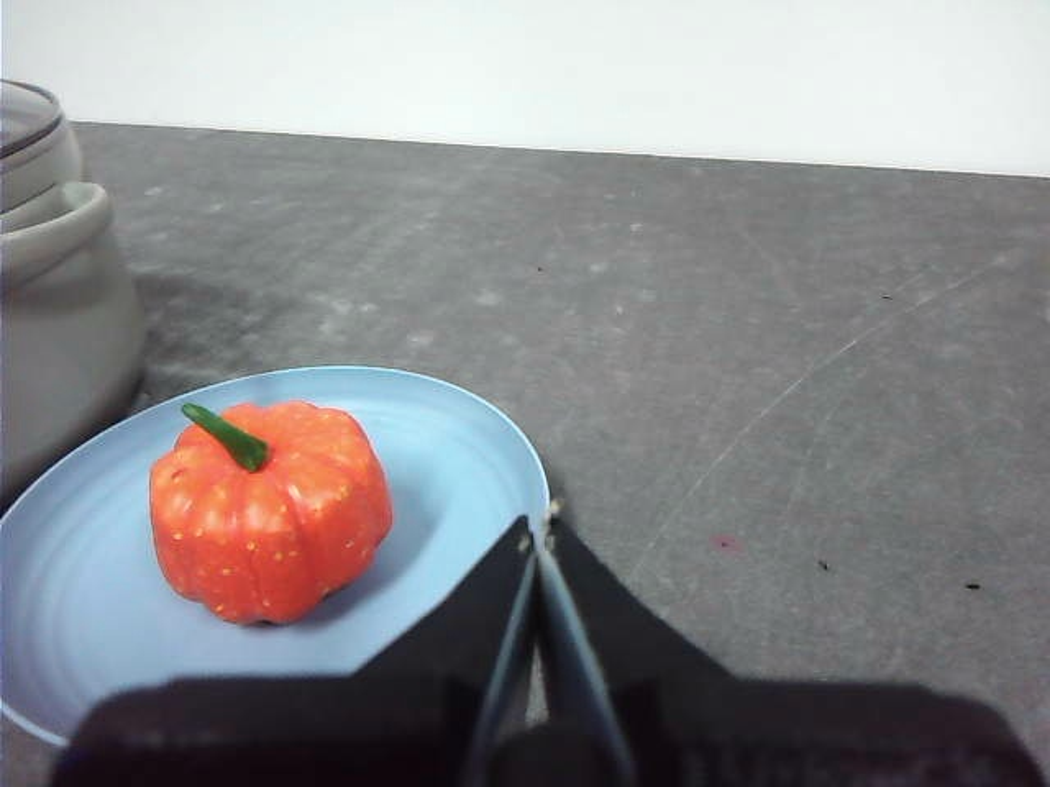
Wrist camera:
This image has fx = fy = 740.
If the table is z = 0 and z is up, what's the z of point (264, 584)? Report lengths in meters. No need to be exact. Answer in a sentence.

Relative to the table, the height of point (264, 584) is 0.03 metres.

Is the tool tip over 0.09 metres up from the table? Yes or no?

yes

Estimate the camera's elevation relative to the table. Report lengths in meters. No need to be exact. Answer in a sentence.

The lens's height over the table is 0.21 metres.

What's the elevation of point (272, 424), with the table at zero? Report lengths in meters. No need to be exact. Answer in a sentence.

Relative to the table, the height of point (272, 424) is 0.06 metres.

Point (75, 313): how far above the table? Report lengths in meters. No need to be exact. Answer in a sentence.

Measured up from the table, point (75, 313) is at 0.08 metres.

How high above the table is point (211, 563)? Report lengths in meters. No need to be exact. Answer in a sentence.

Point (211, 563) is 0.04 metres above the table.

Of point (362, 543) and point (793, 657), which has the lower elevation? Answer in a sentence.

Of point (362, 543) and point (793, 657), point (793, 657) is lower.

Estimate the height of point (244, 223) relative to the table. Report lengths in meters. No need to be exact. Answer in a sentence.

Relative to the table, the height of point (244, 223) is 0.00 metres.

